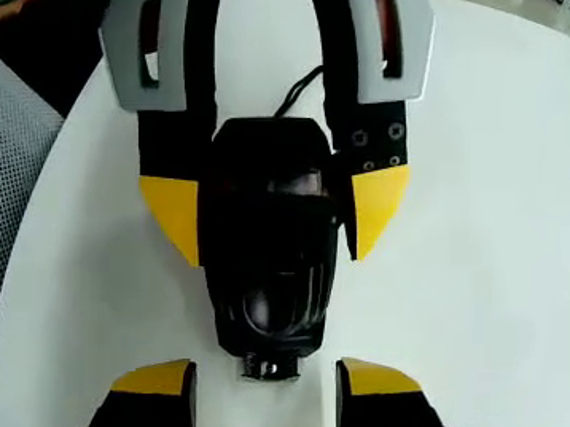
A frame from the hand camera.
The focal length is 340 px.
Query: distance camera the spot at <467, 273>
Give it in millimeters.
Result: 170 mm
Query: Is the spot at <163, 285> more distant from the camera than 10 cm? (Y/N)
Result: Y
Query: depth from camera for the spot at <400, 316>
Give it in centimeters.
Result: 15.9 cm
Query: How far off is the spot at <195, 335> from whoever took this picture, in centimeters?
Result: 15.3 cm
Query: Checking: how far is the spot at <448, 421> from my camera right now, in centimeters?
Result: 12.9 cm
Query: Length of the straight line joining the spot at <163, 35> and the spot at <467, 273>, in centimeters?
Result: 18.5 cm
